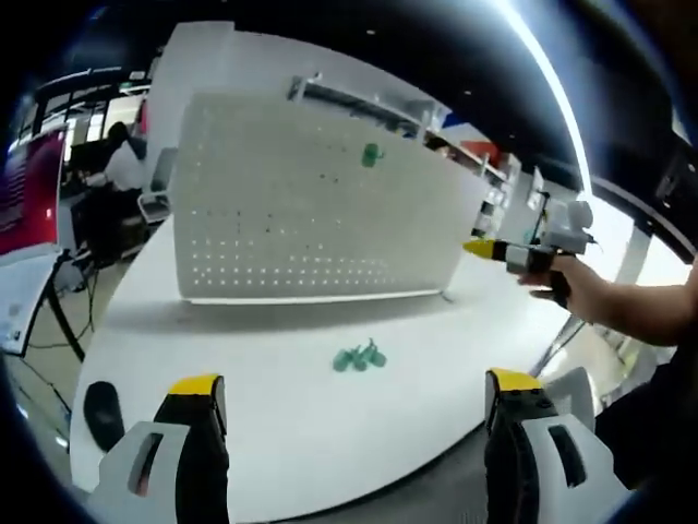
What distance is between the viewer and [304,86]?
165.3cm

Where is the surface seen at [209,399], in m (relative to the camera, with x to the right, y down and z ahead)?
(-0.060, 0.055, 0.072)

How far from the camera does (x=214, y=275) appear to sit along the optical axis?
0.365 metres

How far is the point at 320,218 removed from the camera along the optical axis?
1.331 ft

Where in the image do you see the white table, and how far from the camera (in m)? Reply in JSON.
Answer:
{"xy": [262, 426], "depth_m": 0.221}

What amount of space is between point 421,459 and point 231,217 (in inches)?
17.88

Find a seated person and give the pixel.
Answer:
(122, 164)

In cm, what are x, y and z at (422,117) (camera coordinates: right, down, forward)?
(87.1, -186.1, 235.9)

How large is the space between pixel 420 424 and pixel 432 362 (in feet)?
0.483

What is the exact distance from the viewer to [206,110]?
23.0 centimetres

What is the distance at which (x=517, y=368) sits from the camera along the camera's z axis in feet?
1.372

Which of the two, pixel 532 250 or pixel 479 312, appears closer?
pixel 532 250

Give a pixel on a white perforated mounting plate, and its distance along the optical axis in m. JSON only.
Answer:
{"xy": [316, 218], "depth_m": 0.403}

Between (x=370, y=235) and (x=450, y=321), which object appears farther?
(x=450, y=321)

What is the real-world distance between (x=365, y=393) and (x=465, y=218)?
51.5 cm

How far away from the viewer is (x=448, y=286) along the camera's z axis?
75.7cm

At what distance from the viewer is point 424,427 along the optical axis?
10.60 inches

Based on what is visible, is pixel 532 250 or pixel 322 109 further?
pixel 322 109

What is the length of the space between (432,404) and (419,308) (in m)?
0.294

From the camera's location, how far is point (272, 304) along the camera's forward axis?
1.461ft
